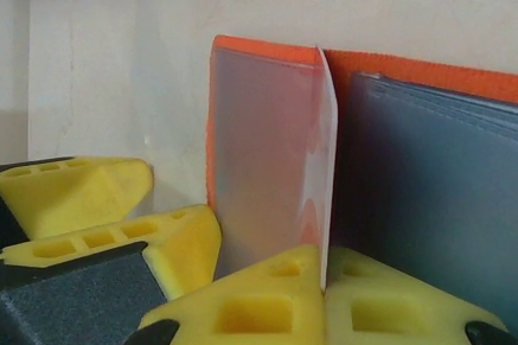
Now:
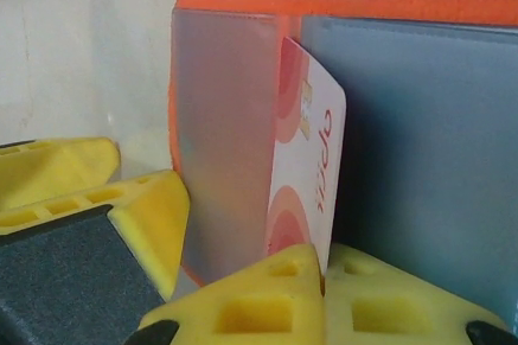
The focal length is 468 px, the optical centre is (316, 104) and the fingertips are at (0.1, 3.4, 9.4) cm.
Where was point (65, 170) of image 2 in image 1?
[100, 188]
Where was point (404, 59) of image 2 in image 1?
[461, 139]
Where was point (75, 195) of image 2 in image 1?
[111, 226]
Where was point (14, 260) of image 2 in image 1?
[50, 294]
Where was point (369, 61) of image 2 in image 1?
[421, 134]
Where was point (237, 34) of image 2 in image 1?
[280, 80]
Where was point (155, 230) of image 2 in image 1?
[187, 270]
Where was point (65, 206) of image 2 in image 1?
[102, 239]
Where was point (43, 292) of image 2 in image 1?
[74, 328]
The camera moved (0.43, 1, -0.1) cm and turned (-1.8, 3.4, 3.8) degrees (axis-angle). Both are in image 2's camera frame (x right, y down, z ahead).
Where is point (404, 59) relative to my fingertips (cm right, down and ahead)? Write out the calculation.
Same point in image 1: (461, 139)
Lens distortion: small
Without the rotation = (461, 139) rotated by (1.8, -3.4, -3.8) degrees = (432, 115)
Disparity in y = 115 - 59 = 56 px
Pixels from centre = 115 - 104 = 11 px
Depth = (focal length * move down - pixels from centre * move ahead) / disparity = (468 * 1 - 11 * (-0.1)) / 56 = (468 - (-1.1)) / 56 = 469.1 / 56 = 8.4 cm
Right of the camera = (x - centre x) * depth / focal length = (404 - 316) * 8.4 / 468 = 1.6 cm
Down from the camera = (y - centre y) * depth / focal length = (59 - 104) * 8.4 / 468 = -0.8 cm
From the fingertips = (right, down, depth) - fingertips = (1.6, -0.8, 8.4) - (0.1, 3.4, 9.4) = (1.5, -4.2, -1.0) cm
Is that point where the fingertips would close? no
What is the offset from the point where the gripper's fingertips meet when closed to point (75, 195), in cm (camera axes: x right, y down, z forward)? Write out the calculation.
Same point in image 1: (111, 226)
Lens distortion: small
Without the rotation = (111, 226) rotated by (1.8, -3.4, -3.8) degrees = (87, 228)
Disparity in y = 228 - 195 = 33 px
Pixels from centre = 228 - 104 = 124 px
Depth = (focal length * move down - pixels from centre * move ahead) / disparity = (468 * 1 - 124 * (-0.1)) / 33 = (468 - (-12.4)) / 33 = 480.4 / 33 = 14.6 cm
Right of the camera = (x - centre x) * depth / focal length = (75 - 316) * 14.6 / 468 = -7.5 cm
Down from the camera = (y - centre y) * depth / focal length = (195 - 104) * 14.6 / 468 = 2.8 cm
From the fingertips = (right, down, depth) - fingertips = (-7.5, 2.8, 14.6) - (0.1, 3.4, 9.4) = (-7.6, -0.6, 5.2) cm
Is that point where the fingertips would close? no
